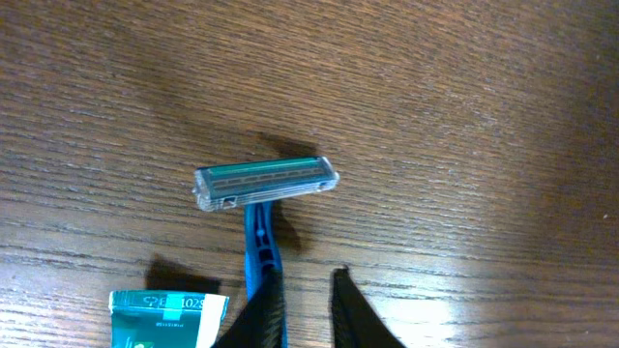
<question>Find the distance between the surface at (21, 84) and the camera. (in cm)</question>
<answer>9.3</answer>
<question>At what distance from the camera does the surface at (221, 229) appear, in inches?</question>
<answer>4.1</answer>
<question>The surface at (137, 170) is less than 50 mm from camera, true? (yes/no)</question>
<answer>No.</answer>
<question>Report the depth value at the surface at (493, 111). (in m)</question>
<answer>0.114</answer>
